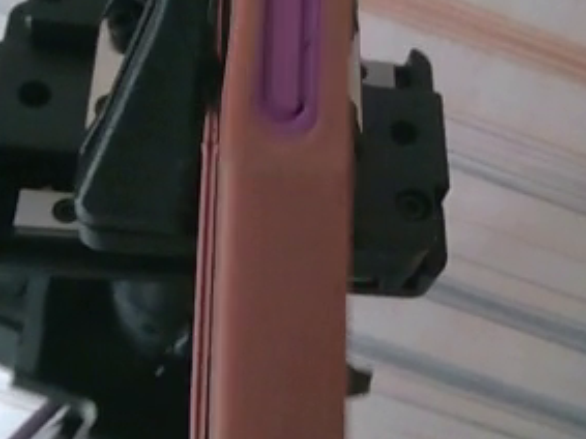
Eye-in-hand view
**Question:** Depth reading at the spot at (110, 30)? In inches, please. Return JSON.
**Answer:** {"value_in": 6.5}

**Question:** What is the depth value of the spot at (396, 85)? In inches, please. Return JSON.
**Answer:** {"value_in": 7.8}

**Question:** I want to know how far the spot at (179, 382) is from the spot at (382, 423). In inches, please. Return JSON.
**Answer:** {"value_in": 20.1}

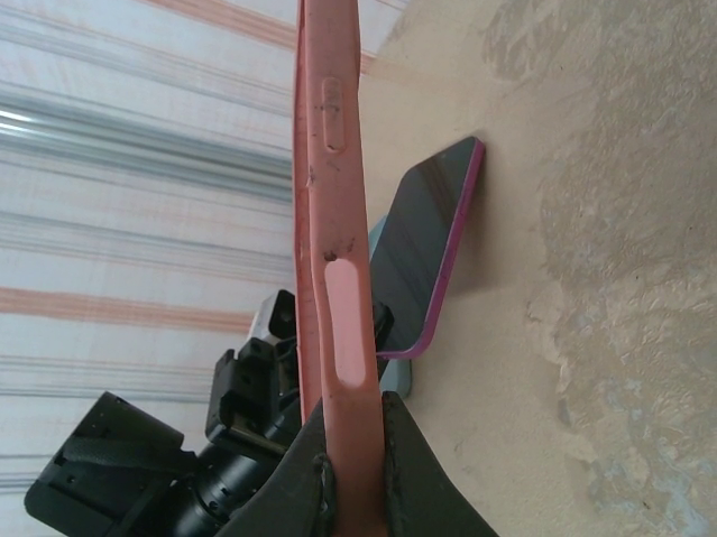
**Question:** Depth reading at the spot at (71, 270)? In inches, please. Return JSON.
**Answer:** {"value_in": 24.2}

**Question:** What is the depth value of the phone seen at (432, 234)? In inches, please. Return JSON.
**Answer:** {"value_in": 9.9}

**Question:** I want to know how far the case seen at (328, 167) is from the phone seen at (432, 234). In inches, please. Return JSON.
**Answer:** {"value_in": 7.1}

